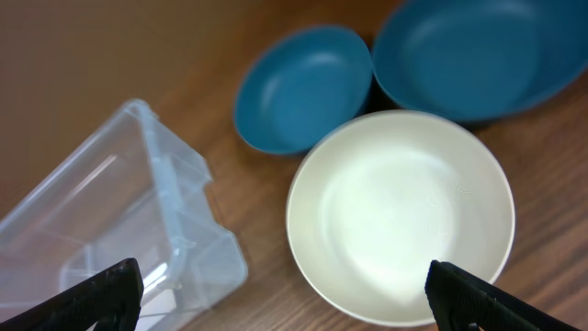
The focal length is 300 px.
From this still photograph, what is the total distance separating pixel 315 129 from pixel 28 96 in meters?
0.525

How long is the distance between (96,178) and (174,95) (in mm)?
236

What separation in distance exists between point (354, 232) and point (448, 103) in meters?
0.179

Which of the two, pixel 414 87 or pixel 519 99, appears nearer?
pixel 519 99

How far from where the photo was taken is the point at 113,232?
52.5 centimetres

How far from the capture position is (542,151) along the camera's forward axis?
0.898 feet

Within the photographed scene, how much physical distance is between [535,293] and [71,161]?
0.551m

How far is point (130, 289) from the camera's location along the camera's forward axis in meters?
0.088

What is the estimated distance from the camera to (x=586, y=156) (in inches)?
10.12

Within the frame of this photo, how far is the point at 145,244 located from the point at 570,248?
1.696 feet

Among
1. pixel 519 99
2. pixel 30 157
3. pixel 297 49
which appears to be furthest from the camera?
pixel 30 157

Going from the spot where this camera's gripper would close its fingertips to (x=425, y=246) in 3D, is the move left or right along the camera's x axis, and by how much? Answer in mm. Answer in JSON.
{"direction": "right", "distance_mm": 130}

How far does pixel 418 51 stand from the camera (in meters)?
0.377

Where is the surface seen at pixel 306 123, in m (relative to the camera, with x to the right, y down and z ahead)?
(0.021, -0.057, 0.416)

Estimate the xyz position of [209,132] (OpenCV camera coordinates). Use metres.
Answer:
(-0.141, -0.054, 0.510)

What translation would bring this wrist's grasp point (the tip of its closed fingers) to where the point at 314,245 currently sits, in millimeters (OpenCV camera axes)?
(25, 51, 222)

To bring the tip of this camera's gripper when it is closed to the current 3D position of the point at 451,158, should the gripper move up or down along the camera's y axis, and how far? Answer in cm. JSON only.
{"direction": "up", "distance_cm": 4.1}

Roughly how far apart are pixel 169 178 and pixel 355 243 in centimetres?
20.8

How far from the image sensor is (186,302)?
1.060 ft

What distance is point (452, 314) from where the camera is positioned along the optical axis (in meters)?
0.083

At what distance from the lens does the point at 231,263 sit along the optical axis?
35.7 centimetres

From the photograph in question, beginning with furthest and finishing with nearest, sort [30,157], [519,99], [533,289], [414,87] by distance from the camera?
1. [30,157]
2. [414,87]
3. [519,99]
4. [533,289]

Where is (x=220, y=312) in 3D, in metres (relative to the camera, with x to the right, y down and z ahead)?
(-0.086, 0.180, 0.363)

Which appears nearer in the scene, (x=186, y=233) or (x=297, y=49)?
(x=186, y=233)

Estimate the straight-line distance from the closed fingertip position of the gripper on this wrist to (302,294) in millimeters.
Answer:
253

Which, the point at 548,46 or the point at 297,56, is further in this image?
the point at 297,56

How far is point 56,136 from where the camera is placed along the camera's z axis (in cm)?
59.9
